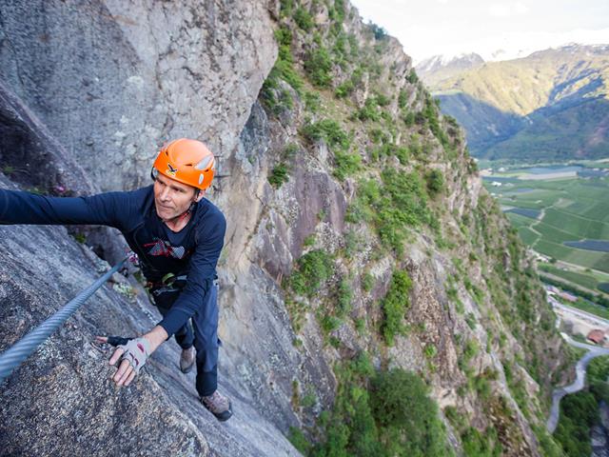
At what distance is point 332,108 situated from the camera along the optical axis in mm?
19688

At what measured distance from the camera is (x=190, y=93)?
784 cm

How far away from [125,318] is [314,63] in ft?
62.0

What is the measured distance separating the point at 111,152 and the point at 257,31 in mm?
5329

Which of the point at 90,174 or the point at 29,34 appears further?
the point at 90,174

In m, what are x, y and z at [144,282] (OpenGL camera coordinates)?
(-3.27, -1.10, -6.82)

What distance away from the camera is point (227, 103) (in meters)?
8.84

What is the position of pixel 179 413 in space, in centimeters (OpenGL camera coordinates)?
(-103, -152, -274)

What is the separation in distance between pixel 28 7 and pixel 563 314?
101 metres

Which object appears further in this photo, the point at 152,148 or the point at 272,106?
the point at 272,106

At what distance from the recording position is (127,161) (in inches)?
277

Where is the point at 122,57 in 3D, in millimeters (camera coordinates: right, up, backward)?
(-3511, 3291, -6445)

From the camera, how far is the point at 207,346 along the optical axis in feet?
13.2

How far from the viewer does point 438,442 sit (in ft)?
46.1

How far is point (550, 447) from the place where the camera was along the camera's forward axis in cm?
2075

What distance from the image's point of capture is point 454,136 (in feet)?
113

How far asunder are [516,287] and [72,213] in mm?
47013

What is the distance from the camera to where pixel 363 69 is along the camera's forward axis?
24.3 meters

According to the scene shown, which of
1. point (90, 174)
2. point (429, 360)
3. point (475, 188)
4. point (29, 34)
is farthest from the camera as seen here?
point (475, 188)

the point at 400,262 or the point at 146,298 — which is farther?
the point at 400,262

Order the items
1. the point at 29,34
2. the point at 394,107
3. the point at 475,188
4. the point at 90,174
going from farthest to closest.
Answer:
the point at 475,188
the point at 394,107
the point at 90,174
the point at 29,34

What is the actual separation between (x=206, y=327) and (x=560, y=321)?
313ft

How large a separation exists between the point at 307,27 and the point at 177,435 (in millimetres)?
21643
